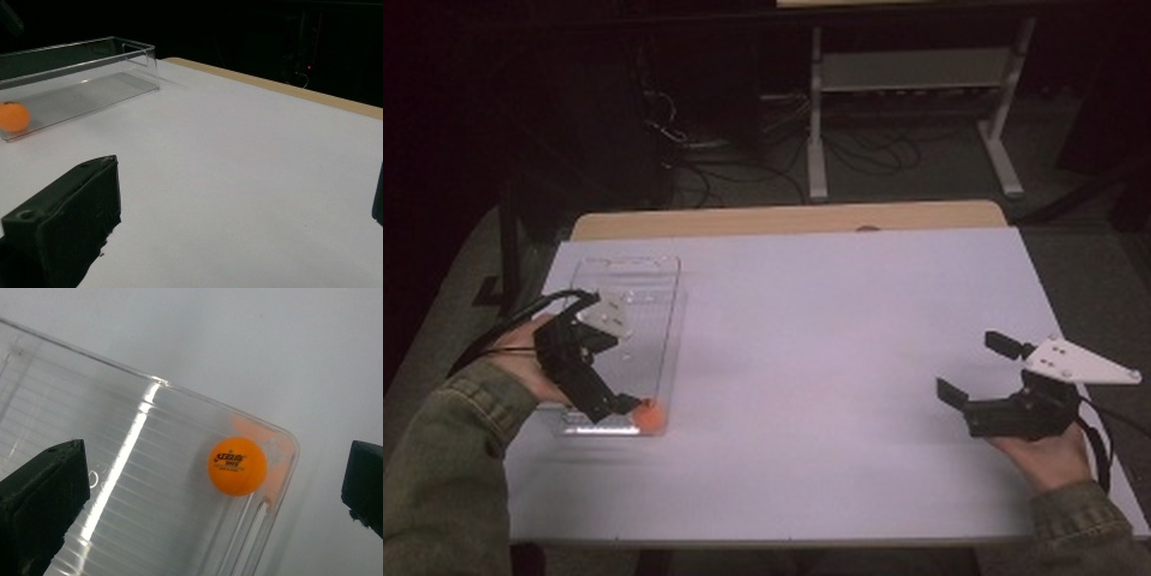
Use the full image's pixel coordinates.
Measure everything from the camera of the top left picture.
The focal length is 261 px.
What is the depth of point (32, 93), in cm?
34.1
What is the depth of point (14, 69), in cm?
44.4
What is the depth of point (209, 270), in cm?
18.8
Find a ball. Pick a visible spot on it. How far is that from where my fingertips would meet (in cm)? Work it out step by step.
Where the fingertips would meet: at (240, 159), depth ~ 11.2 cm
Ball: at (10, 115), depth ~ 33.9 cm
Ahead = object depth - fingertip depth = 33.9 - 11.2 = 22.7 cm
Right of the fingertips ~ -28.4 cm
Down from the fingertips ~ -4.3 cm
Straight-line distance = sqrt(ahead**2 + right**2 + down**2) = sqrt(22.7**2 + (-28.4)**2 + (-4.3)**2) = 36.6 cm
